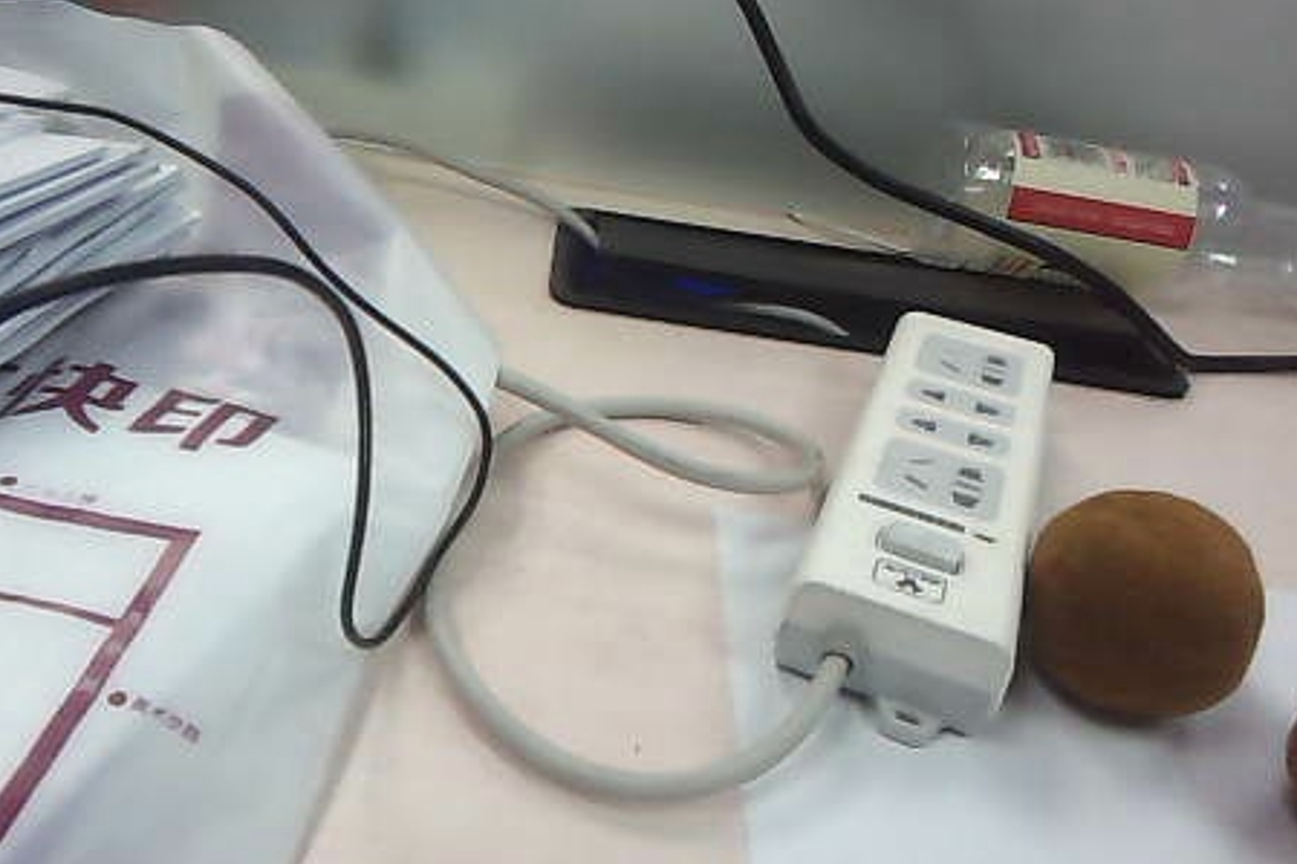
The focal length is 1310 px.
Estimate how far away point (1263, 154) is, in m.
0.625
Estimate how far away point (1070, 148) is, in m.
0.588
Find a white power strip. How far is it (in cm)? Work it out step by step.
Position in the image: (914, 573)
Endpoints: (828, 502), (1025, 558)
Span in the image = sqrt((1025 - 828)^2 + (558 - 502)^2) = 205 px
Real span: about 5.4 cm
Distance from the camera = focal length * real span / span in the image = 1310 * 5.4 / 205 = 34.5 cm
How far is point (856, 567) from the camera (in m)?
0.341
